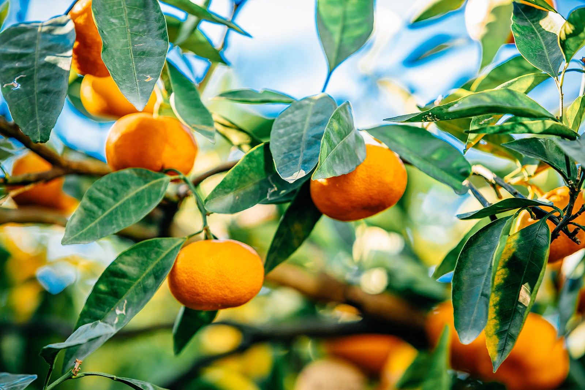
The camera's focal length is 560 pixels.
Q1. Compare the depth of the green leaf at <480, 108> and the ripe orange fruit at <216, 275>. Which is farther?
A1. the ripe orange fruit

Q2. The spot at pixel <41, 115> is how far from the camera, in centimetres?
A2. Around 32.8 cm.

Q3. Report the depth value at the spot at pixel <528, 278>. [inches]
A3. Around 13.0 in.

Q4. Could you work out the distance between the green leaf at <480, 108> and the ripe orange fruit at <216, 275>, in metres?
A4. Looks like 0.191 m.

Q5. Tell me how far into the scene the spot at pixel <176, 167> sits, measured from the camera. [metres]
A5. About 0.418 m from the camera.

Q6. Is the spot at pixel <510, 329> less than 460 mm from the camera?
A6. yes

